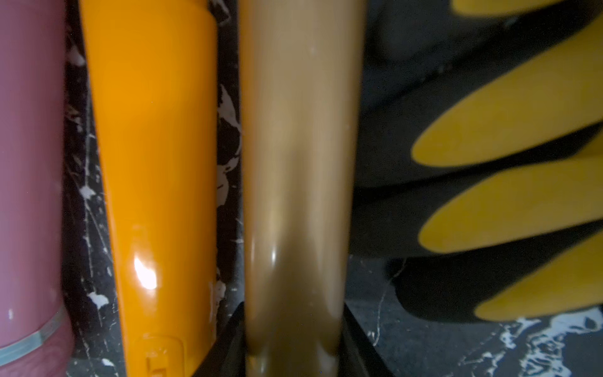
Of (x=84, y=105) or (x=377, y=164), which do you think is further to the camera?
(x=84, y=105)

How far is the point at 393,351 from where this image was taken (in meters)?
0.112

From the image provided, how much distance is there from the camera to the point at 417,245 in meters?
0.064

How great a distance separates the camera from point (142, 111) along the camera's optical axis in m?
0.061

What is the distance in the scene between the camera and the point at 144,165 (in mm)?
64

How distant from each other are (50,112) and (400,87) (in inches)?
4.89

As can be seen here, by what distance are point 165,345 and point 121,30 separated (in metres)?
0.097

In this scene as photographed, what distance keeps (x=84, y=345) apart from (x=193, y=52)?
17.9 cm

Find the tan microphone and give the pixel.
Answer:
[300,163]

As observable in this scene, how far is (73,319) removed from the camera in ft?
0.412

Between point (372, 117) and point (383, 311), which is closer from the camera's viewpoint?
point (372, 117)

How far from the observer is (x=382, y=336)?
4.29 inches

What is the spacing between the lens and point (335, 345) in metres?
0.072

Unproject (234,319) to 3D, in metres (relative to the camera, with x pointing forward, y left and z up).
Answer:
(0.079, 0.022, -0.044)

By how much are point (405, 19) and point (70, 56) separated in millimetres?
116

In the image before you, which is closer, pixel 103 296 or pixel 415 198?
pixel 415 198

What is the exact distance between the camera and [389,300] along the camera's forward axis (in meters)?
0.102

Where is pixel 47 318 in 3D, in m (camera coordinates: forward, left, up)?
(0.100, 0.116, -0.056)
